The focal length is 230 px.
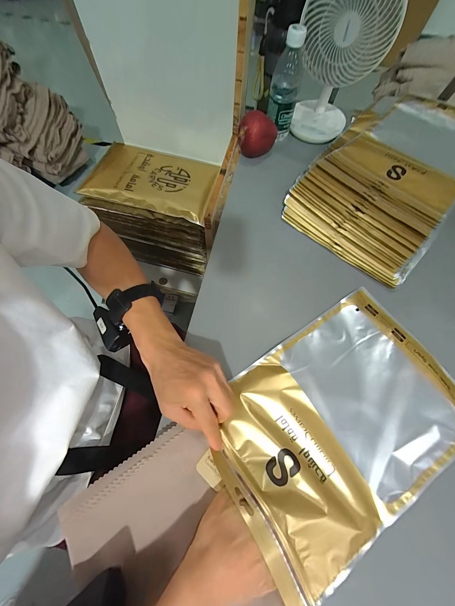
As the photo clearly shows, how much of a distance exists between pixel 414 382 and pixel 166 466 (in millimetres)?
363

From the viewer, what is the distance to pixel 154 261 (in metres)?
0.80

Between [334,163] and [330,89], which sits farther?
[330,89]

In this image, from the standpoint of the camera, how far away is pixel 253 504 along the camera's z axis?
256 millimetres

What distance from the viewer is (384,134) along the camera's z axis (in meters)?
0.51

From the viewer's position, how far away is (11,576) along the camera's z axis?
0.74m

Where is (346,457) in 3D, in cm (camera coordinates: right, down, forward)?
(15.7, 20.3, 30.2)

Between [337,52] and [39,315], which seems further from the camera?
[337,52]

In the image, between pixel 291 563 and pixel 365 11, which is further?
pixel 365 11

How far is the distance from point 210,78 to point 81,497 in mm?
656

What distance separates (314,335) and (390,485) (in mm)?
207

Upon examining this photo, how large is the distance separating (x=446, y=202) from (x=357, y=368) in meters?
0.38

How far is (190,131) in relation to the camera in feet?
1.97

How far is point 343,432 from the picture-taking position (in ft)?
1.03

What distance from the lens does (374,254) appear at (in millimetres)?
408

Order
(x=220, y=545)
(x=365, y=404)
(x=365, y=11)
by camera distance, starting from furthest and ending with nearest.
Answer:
(x=365, y=11) → (x=365, y=404) → (x=220, y=545)

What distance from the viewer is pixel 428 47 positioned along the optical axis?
2.805ft

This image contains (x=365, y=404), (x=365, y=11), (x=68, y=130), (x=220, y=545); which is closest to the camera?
(x=220, y=545)

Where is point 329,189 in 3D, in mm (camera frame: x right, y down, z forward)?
(188, -211, 426)

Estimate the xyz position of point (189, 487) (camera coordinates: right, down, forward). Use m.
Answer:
(-0.046, 0.225, 0.279)

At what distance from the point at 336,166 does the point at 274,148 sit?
172mm

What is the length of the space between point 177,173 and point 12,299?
1.793ft

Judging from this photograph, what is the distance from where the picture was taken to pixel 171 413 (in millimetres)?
283
